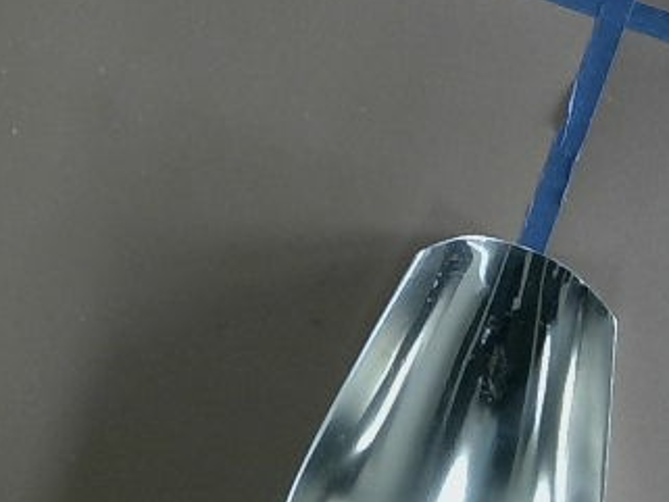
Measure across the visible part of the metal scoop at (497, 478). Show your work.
Physical size ≈ 9.8 cm
Opposite edges: (306, 455), (602, 492)
Size in pixels = √((602 - 306)² + (492 - 455)²) = 298 px
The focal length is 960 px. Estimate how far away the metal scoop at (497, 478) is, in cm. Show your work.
Distance = focal length × physical size / size in pixels = 960 × 9.8 / 298 = 31.6 cm
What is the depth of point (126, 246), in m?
0.340
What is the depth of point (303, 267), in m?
0.339
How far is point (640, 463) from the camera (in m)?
0.337
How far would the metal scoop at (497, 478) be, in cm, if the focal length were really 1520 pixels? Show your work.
Distance = focal length × physical size / size in pixels = 1520 × 9.8 / 298 = 50.0 cm
